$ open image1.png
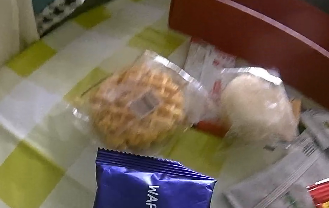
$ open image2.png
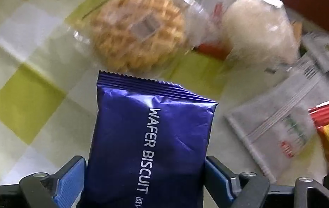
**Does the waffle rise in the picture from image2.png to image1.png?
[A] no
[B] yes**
A

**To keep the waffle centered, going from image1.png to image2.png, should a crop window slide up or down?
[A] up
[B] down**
A

